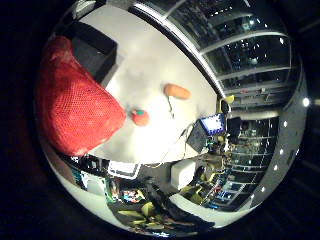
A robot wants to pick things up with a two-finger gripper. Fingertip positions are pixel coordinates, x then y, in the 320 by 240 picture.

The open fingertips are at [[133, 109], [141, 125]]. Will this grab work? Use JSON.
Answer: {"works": false, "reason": "slips"}

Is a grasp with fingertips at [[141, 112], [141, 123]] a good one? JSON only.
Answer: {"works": false, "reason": "too_narrow"}

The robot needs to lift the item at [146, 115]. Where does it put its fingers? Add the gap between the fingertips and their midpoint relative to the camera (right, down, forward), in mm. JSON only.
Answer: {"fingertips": [[141, 109], [142, 127]], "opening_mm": 90, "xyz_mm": [-135, 87, 343]}

